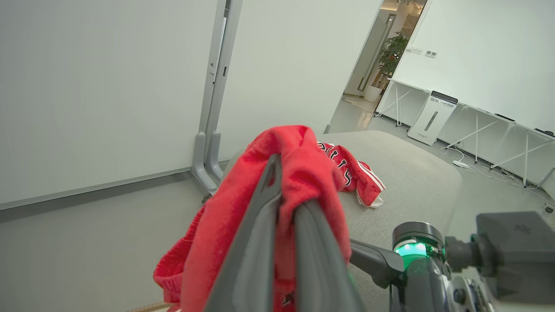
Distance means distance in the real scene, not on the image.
Question: Distance of the spot at (469,203) relative to the spot at (200,43)?
Answer: around 91.4 inches

Question: Quick one: the spot at (53,47) or the spot at (200,43), which is farther out from the camera?
Answer: the spot at (200,43)

Question: The spot at (469,203) — depth?
Answer: around 69.4 inches

Question: Compare the depth of the spot at (502,193) and the spot at (390,143); which is closer to the camera?
Answer: the spot at (390,143)

Question: How far is the spot at (419,105) from me, looking through this camera?
Answer: around 132.1 inches

